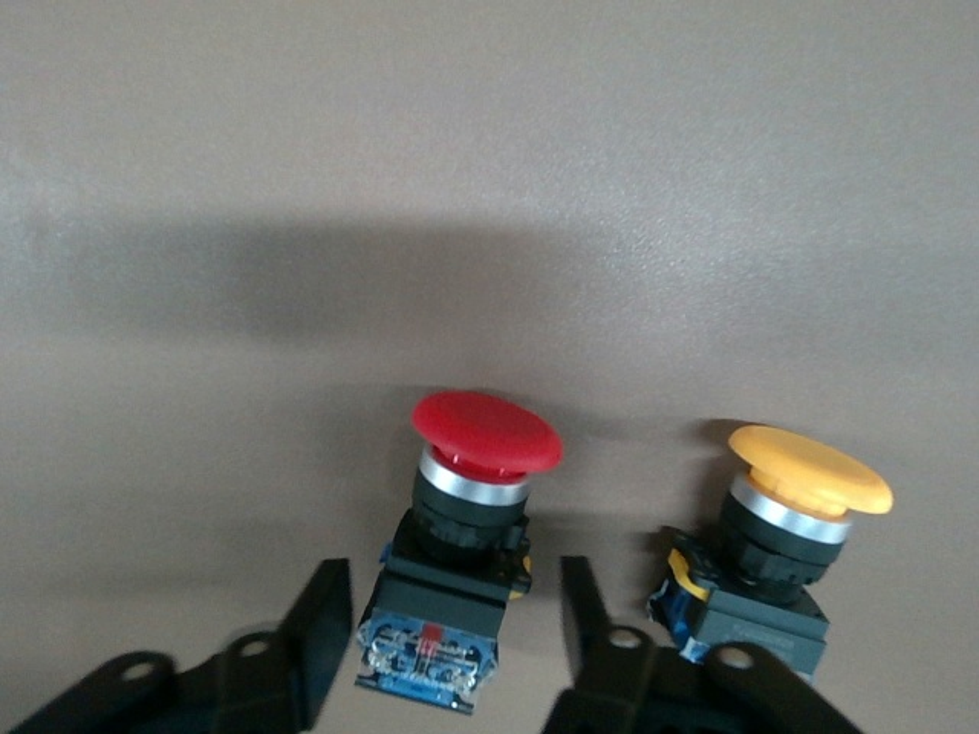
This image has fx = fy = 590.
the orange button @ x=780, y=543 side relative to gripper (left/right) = right
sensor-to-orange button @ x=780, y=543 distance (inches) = 5.7
